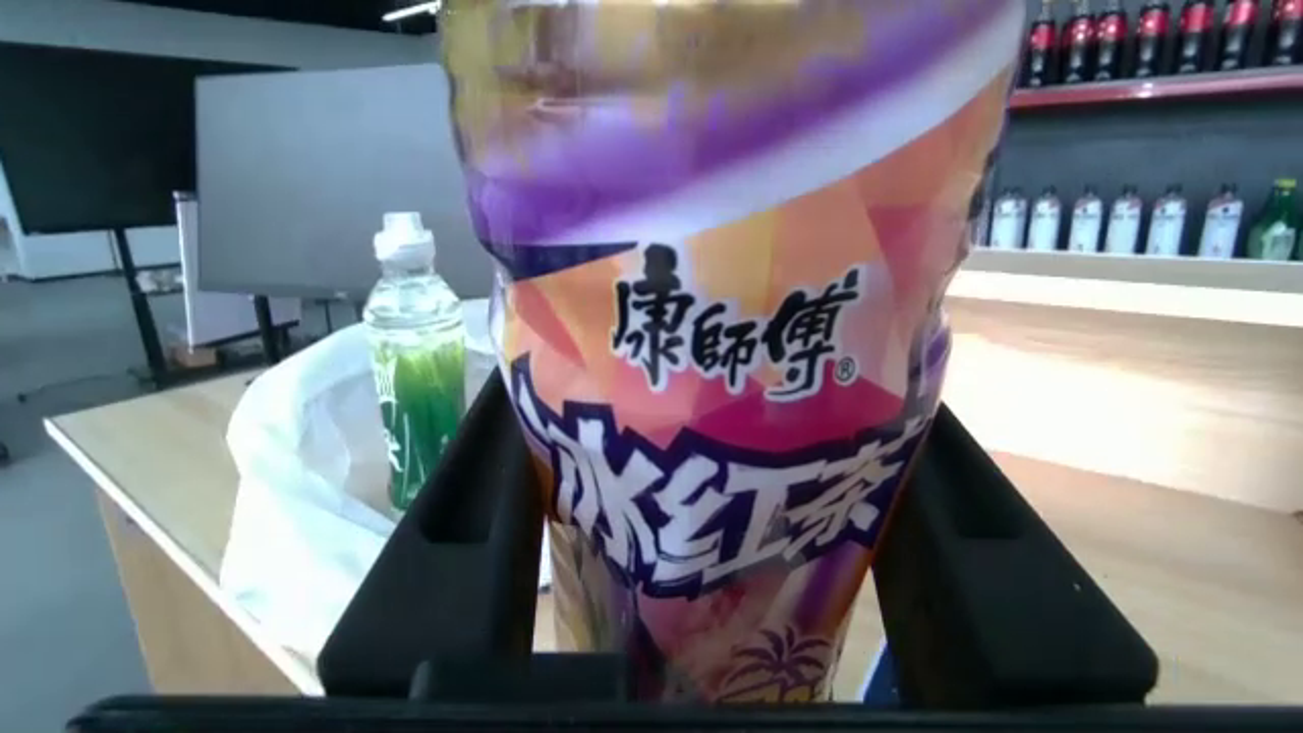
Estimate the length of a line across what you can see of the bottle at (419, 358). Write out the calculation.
Real size ≈ 5.9 cm
Edge pixels: (372, 366), (463, 352)
Size in pixels = √((463 − 372)² + (366 − 352)²) = 92 px
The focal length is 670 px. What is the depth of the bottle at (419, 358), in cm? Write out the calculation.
Distance from the camera = focal length × real size / size in pixels = 670 × 5.9 / 92 = 43.0 cm
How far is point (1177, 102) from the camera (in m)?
1.677
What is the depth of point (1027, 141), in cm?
190.3
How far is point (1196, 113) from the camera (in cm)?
166.2
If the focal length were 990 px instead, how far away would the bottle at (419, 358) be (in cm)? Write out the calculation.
Distance from the camera = focal length × real size / size in pixels = 990 × 5.9 / 92 = 63.5 cm
